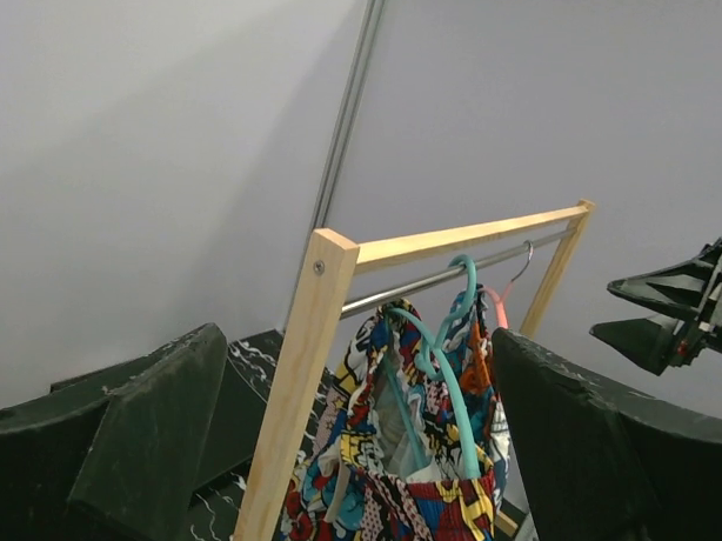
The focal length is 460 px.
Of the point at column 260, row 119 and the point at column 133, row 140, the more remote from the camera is the point at column 260, row 119.
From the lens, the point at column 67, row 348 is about 0.784 m away.
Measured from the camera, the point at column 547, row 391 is 0.104 m away.
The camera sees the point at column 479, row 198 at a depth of 0.903 m.
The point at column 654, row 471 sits 0.066 m from the camera.
